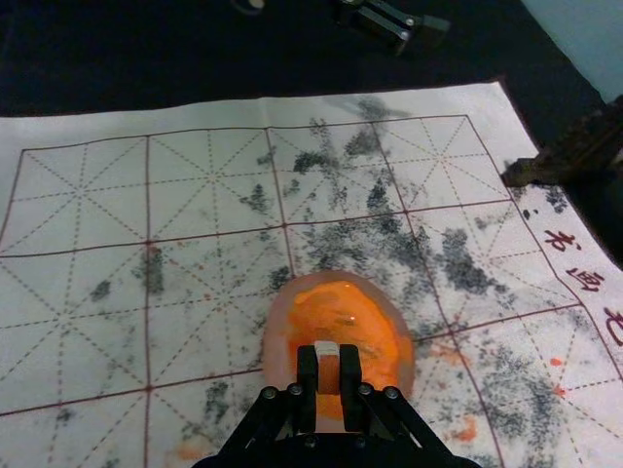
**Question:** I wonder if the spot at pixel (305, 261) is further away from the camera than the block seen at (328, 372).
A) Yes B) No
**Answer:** A)

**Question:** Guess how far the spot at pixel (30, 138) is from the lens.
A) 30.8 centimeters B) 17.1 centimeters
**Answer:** A)

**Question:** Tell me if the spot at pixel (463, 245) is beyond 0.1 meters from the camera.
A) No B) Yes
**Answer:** B)

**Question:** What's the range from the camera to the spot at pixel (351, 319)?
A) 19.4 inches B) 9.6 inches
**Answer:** B)

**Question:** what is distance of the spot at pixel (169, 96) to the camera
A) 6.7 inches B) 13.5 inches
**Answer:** B)

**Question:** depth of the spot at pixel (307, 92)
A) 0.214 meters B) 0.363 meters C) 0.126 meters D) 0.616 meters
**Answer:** B)

